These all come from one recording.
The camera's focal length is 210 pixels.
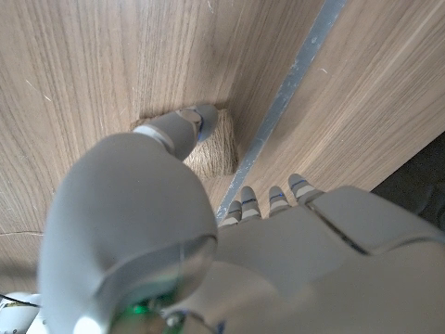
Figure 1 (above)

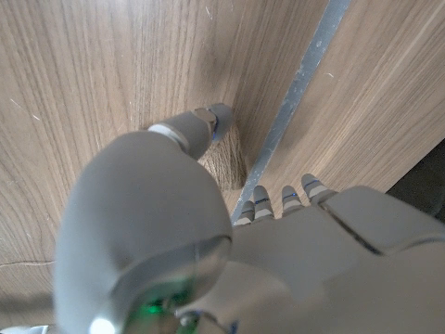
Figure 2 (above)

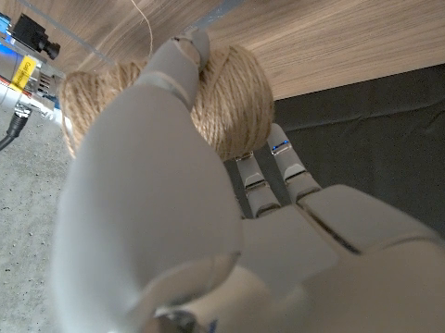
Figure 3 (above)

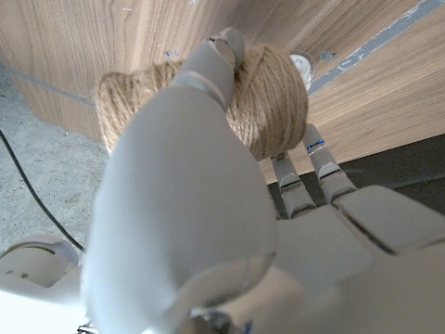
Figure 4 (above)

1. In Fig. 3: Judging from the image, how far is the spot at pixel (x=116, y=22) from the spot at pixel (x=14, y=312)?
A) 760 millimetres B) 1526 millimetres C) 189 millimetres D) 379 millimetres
A) 760 millimetres
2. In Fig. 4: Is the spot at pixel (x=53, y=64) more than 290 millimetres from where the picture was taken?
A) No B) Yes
B) Yes
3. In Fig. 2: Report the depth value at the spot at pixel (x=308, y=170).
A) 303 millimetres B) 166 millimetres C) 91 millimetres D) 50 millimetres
A) 303 millimetres
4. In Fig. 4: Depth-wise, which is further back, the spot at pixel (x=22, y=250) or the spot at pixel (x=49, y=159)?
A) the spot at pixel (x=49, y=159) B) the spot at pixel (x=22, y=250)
A) the spot at pixel (x=49, y=159)
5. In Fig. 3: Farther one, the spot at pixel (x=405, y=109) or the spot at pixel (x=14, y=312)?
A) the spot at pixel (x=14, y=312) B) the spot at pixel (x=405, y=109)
A) the spot at pixel (x=14, y=312)
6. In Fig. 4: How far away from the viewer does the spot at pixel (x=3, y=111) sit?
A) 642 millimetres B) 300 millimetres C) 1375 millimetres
A) 642 millimetres
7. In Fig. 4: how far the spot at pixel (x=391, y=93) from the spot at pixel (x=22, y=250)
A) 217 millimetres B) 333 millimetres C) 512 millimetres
C) 512 millimetres
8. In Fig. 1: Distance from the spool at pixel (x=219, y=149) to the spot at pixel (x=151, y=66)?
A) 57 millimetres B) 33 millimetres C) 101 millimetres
C) 101 millimetres
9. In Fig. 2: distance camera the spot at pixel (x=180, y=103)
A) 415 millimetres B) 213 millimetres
B) 213 millimetres
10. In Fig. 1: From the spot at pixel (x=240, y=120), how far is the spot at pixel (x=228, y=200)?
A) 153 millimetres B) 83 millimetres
A) 153 millimetres
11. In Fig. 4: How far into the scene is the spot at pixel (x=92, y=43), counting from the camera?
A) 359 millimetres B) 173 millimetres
A) 359 millimetres
